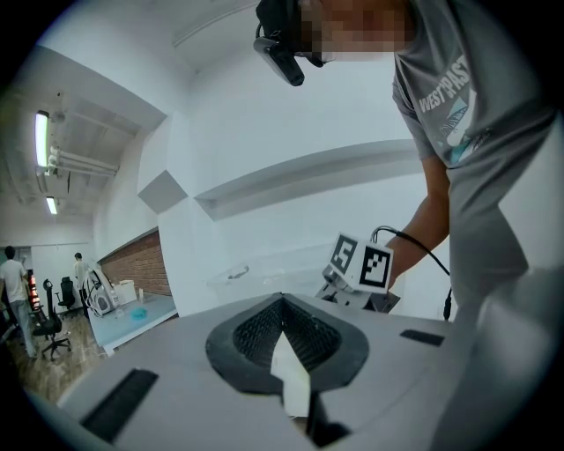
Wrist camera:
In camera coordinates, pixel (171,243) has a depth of 733 mm.
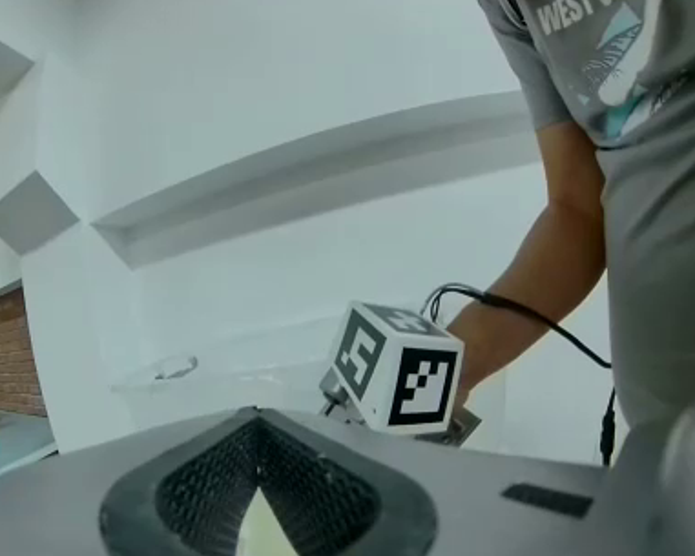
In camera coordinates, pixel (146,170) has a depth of 566 mm.
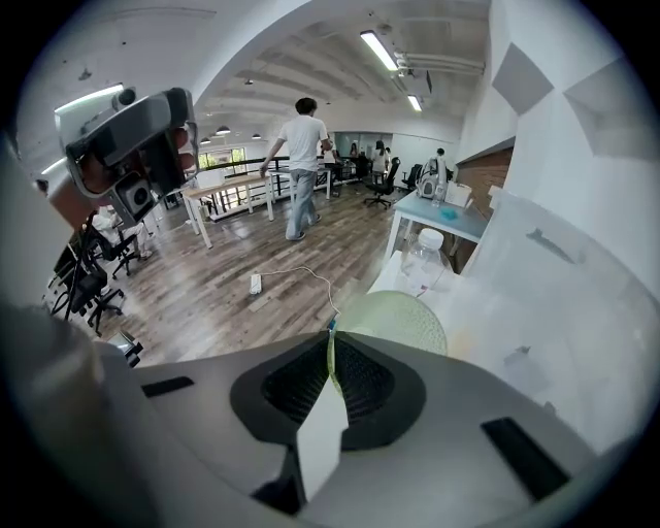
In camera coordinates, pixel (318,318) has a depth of 1187 mm.
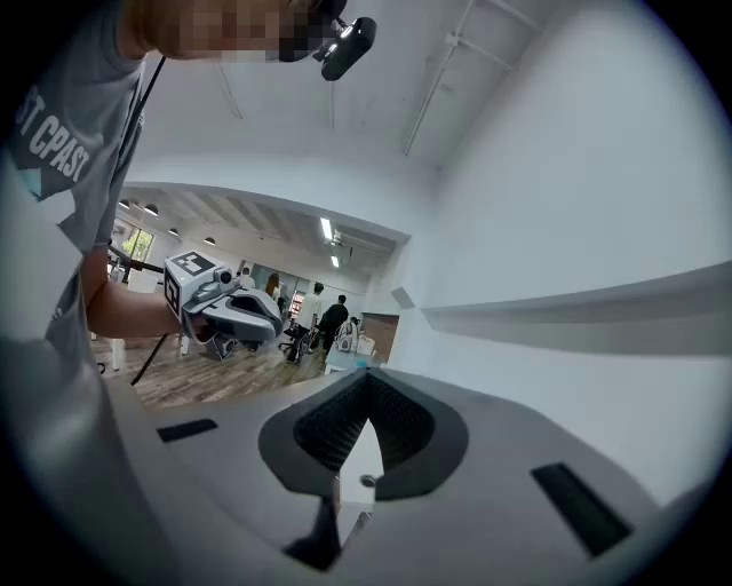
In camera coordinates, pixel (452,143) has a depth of 1342 mm.
